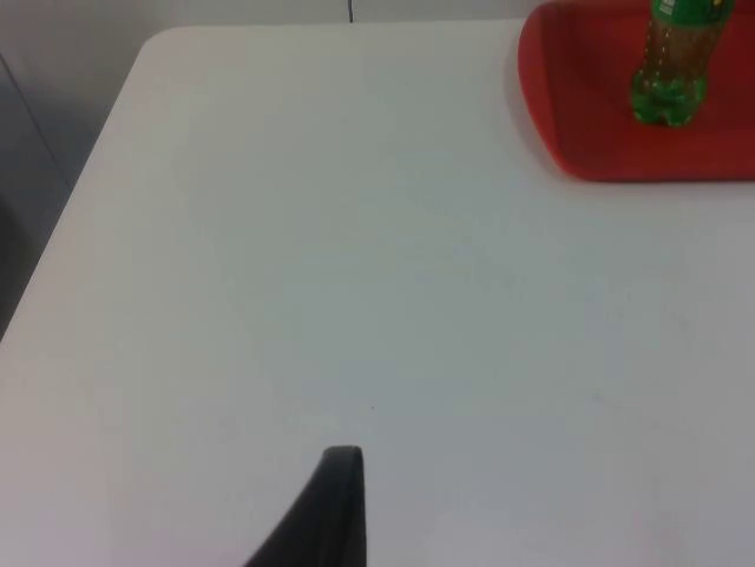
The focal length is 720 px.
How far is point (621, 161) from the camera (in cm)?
58.3
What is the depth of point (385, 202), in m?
0.574
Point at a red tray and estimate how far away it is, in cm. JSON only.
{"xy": [580, 50], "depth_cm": 68.5}
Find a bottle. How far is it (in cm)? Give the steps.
Pixel: (669, 85)
Opposite edges: (644, 50), (707, 66)
Apparent span = √((707 - 644)² + (66 - 50)²) = 65 px
True span ≈ 4.9 cm
Distance from the camera = focal length · true span / apparent span = 720 · 4.9 / 65 = 54.3 cm
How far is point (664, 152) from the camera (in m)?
0.588
